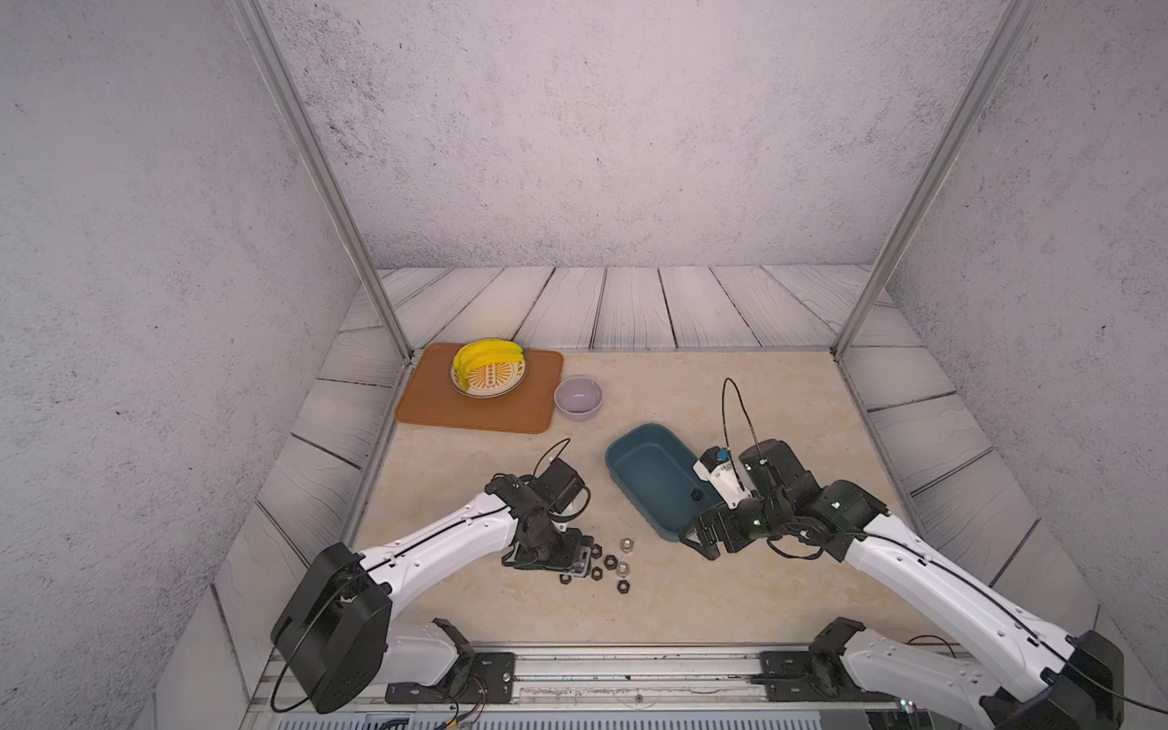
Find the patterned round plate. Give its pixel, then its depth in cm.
(499, 378), 116.0 cm
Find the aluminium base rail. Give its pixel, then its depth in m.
(545, 677), 0.757 m
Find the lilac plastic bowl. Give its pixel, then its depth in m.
(579, 398), 1.090 m
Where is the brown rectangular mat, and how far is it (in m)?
(431, 399), 1.130 m
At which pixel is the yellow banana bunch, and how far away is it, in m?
(480, 352), 1.158 m
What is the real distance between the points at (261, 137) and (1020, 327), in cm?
126.3
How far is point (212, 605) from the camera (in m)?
0.649
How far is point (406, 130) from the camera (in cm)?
85.2
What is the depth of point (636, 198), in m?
0.953
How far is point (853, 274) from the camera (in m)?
1.097
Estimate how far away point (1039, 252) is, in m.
0.703
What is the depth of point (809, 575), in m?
0.855
